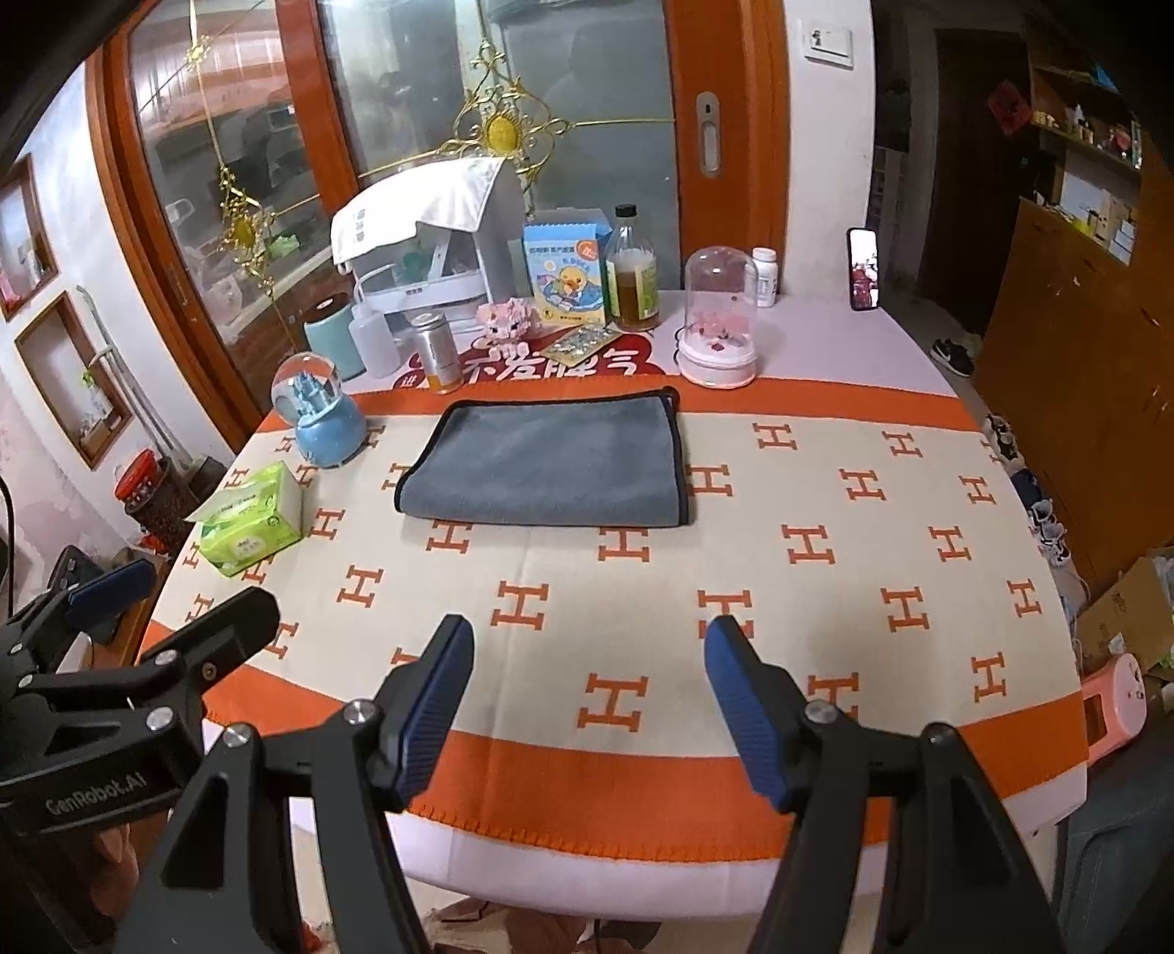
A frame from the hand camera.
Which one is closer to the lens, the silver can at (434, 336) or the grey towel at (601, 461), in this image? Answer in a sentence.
Of the two, the silver can at (434, 336) and the grey towel at (601, 461), the one nearest the camera is the grey towel.
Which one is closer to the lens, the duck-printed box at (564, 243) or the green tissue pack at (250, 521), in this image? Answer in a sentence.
Of the two, the duck-printed box at (564, 243) and the green tissue pack at (250, 521), the one nearest the camera is the green tissue pack.
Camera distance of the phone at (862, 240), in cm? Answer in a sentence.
Measured from the camera, the phone at (862, 240) is 59.3 centimeters away.
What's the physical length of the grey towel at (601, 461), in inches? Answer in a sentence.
The span of the grey towel at (601, 461) along its longest direction is 11.5 inches.
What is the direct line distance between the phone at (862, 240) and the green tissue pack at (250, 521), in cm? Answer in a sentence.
distance from the phone at (862, 240) to the green tissue pack at (250, 521) is roughly 102.1 centimeters
